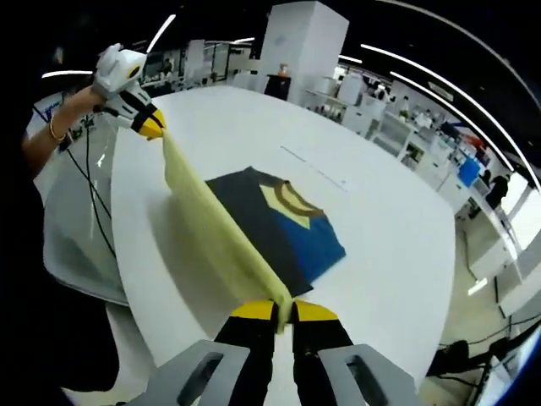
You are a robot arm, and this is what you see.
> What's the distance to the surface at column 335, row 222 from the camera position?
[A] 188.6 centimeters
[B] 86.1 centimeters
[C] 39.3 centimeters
C
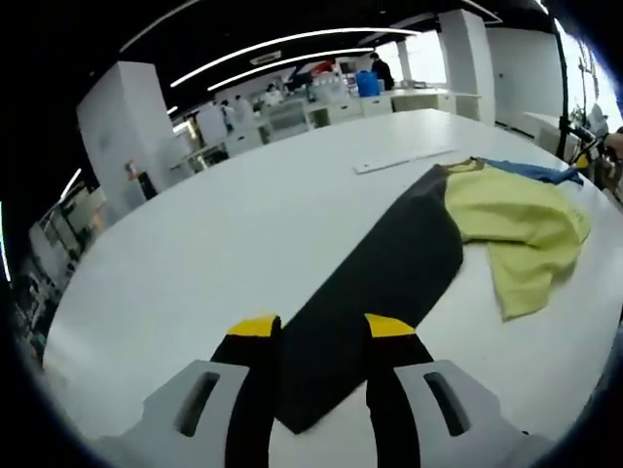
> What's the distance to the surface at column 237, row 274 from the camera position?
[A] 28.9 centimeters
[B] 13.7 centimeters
A
